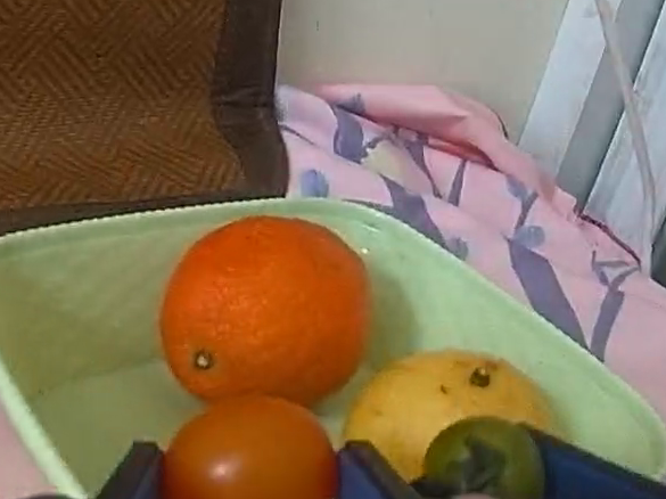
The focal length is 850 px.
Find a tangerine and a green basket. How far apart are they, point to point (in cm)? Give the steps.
Tangerine: at (264, 311), depth: about 25.0 cm
Green basket: at (62, 307), depth: about 27.1 cm
Gap across the image: about 6.6 cm
Depth gap = 27.1 - 25.0 = 2.1 cm
Straight-line distance = sqrt(gap across the image^2 + depth gap^2) = sqrt(6.6^2 + 2.1^2) = 6.9 cm
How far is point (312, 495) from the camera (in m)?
0.143
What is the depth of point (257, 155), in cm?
43.1
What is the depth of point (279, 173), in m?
0.431
